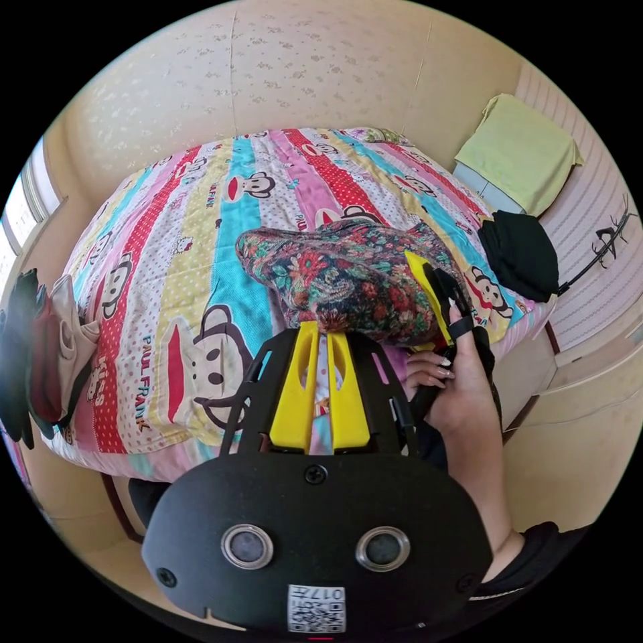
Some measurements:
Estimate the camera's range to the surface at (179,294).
0.328 m.
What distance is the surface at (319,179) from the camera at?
0.572 m.
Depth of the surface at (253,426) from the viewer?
0.063 m.
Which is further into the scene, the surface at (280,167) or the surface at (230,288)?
The surface at (280,167).
